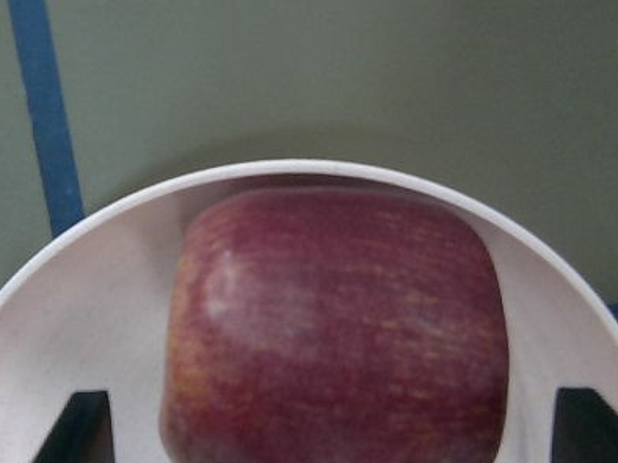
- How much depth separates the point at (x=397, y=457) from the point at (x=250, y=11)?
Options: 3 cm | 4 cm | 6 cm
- 6 cm
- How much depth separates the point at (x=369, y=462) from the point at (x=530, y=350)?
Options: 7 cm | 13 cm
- 7 cm
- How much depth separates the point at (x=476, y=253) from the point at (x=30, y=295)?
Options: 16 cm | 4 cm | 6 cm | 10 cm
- 4 cm
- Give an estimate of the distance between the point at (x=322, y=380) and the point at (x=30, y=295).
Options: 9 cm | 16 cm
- 9 cm
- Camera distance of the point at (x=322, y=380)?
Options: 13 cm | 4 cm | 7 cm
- 13 cm
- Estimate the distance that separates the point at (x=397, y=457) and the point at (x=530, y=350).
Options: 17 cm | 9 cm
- 9 cm
